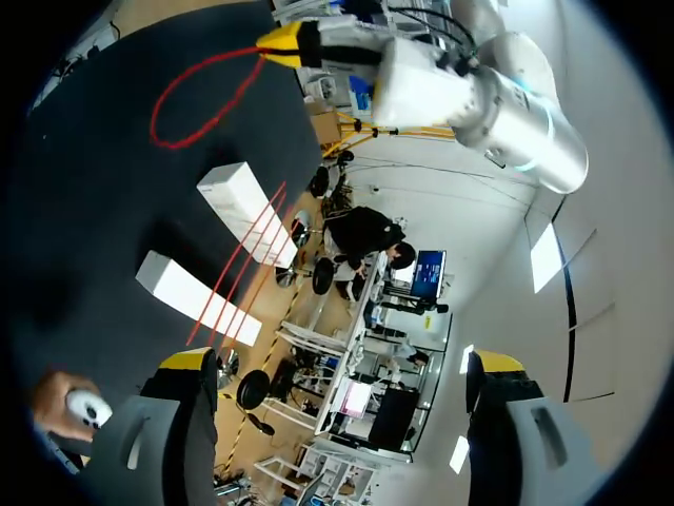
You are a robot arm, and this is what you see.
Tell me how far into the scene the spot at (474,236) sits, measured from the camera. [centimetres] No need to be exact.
308 cm
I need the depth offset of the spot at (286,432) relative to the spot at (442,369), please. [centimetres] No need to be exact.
-243 cm
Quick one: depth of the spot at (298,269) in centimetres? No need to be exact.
210 cm
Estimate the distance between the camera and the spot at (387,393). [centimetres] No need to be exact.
185 cm
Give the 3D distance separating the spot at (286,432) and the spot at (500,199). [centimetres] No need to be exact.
444 cm
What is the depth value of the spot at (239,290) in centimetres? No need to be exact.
54 cm
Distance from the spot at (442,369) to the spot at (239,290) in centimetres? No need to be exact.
596 cm
